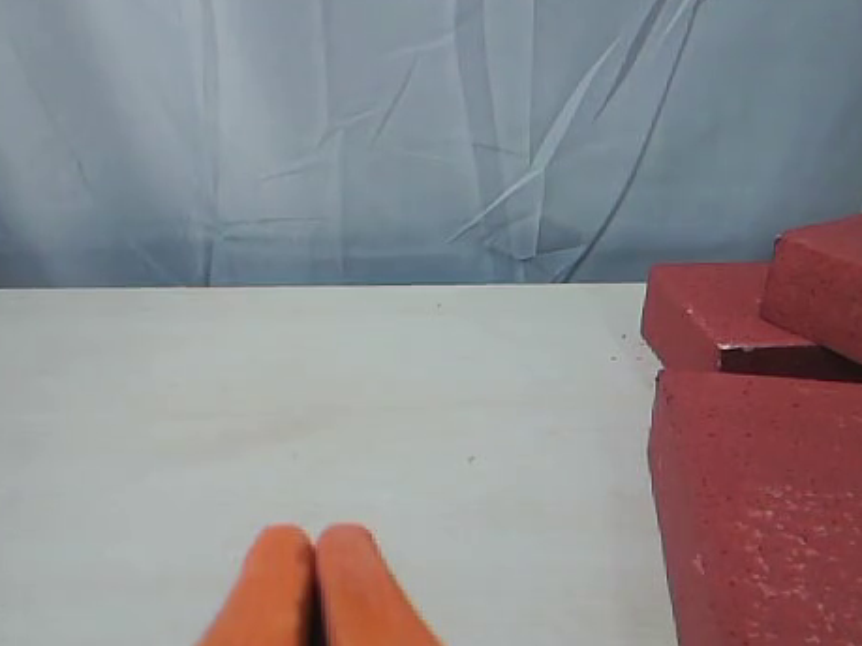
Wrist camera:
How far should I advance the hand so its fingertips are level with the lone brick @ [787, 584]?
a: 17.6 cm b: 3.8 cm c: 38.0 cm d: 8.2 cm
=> a
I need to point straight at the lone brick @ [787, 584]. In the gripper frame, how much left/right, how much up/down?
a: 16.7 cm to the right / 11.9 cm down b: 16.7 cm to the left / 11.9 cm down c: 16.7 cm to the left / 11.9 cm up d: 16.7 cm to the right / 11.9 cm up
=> a
